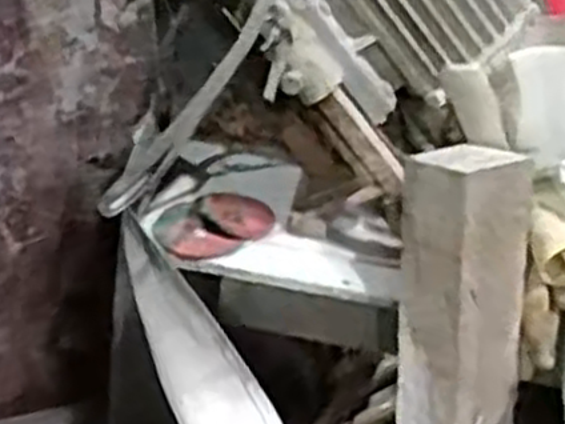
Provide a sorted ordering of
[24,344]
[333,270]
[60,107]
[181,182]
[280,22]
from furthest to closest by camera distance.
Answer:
[24,344]
[60,107]
[181,182]
[333,270]
[280,22]

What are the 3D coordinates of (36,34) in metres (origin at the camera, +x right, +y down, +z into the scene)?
(-0.315, -0.228, 1.247)

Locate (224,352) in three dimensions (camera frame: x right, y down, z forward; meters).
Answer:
(-0.054, 0.131, 0.915)

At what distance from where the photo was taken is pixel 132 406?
4.768ft

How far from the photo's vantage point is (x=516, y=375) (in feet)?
3.013

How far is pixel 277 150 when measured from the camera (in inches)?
47.27

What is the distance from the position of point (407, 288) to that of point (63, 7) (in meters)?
0.589

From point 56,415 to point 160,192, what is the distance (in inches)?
30.39

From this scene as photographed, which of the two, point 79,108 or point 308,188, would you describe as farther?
point 79,108

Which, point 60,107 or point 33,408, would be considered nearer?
point 60,107

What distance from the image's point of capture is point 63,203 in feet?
4.689

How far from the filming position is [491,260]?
2.869 ft

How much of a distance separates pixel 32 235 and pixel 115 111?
24.0 centimetres

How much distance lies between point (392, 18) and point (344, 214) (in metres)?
0.262

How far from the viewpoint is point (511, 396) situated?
92.2cm

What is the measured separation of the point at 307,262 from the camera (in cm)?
102.0

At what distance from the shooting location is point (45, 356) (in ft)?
5.352

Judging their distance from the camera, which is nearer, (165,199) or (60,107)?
(165,199)

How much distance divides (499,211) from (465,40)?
167 mm

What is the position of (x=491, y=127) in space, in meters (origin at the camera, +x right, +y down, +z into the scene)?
(0.189, -0.077, 0.916)

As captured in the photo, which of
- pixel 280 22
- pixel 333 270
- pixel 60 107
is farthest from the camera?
pixel 60 107

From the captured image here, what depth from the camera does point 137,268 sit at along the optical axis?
3.254 ft

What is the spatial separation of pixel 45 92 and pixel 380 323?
548mm
